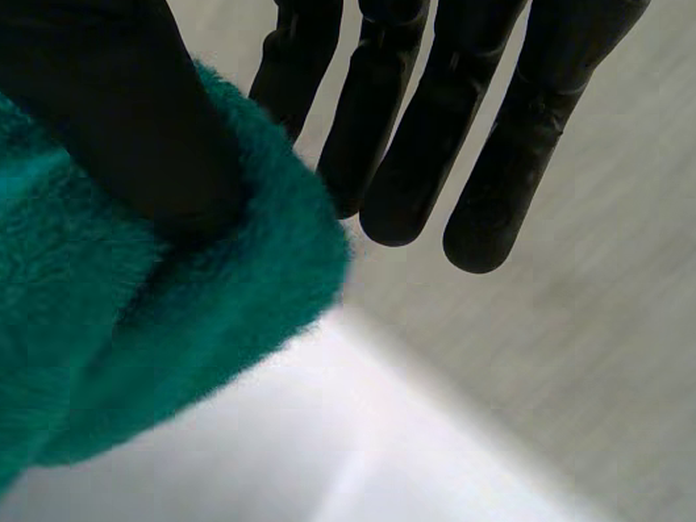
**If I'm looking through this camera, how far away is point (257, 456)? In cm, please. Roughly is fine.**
Estimated at 31 cm.

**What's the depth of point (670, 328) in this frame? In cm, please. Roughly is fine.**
About 49 cm.

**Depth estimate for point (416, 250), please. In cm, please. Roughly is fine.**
Roughly 55 cm.

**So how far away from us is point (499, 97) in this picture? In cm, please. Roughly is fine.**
Depth: 50 cm.

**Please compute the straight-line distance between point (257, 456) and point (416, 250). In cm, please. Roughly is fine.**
Somewhere around 30 cm.

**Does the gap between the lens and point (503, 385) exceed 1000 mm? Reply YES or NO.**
NO

